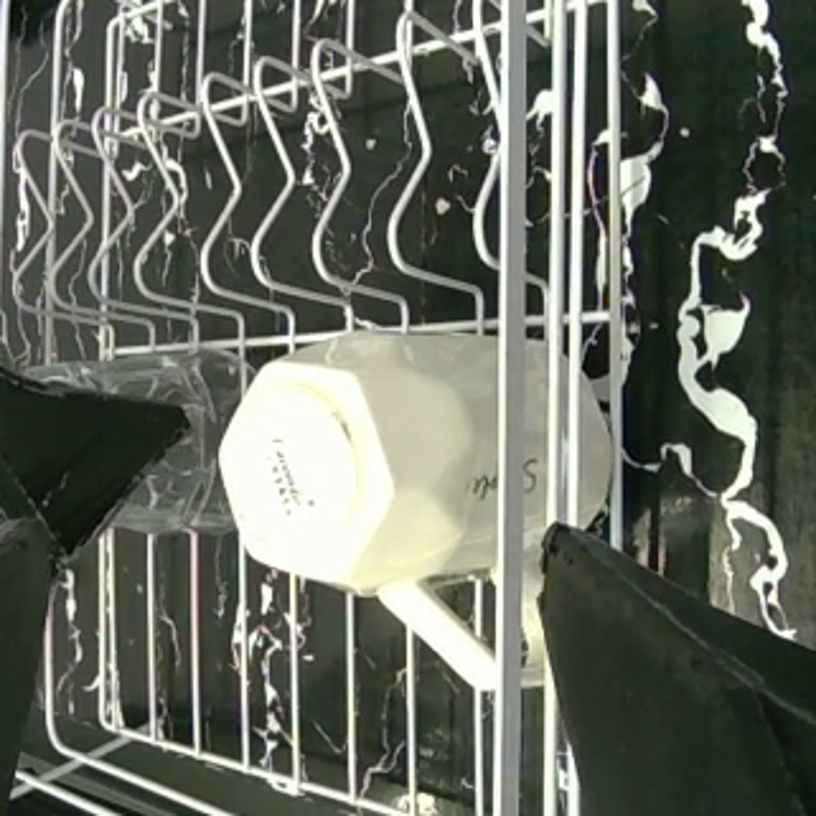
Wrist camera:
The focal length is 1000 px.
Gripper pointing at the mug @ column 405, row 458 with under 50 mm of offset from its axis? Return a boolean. false
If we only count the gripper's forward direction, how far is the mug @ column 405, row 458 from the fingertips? about 76 mm
